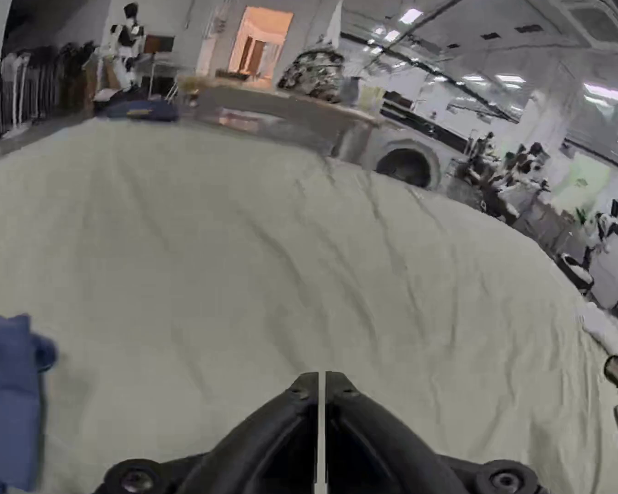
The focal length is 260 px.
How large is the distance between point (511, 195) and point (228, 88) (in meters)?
4.663

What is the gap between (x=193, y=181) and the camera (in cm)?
44.7

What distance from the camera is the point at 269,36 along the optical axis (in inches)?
187.25

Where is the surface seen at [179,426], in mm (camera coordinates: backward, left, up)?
(-157, 103, -139)

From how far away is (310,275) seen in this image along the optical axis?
34.4 centimetres

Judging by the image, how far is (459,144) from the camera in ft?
4.266

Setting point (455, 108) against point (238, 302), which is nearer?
point (238, 302)

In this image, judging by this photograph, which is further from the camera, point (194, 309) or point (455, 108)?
point (455, 108)

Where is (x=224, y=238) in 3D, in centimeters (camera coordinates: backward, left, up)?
(-34.8, 11.6, 1.2)

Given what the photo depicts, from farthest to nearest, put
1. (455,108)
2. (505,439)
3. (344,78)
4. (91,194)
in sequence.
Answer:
(455,108) > (344,78) > (91,194) > (505,439)

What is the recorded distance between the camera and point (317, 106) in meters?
0.944

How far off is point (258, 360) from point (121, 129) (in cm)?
73.2

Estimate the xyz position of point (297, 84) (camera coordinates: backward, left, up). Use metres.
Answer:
(-1.083, 0.057, 0.769)

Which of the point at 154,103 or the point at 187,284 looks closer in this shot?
the point at 187,284

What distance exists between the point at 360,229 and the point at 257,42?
6.587 m

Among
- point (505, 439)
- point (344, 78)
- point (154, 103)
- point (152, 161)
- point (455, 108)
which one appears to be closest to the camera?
point (505, 439)

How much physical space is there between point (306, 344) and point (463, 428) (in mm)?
210

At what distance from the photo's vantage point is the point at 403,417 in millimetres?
216

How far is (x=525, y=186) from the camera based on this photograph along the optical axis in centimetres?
334.7

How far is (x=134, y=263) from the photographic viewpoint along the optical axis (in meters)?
0.261

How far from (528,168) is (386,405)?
4.786 metres

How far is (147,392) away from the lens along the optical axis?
0.166 metres

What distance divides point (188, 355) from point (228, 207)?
0.861ft
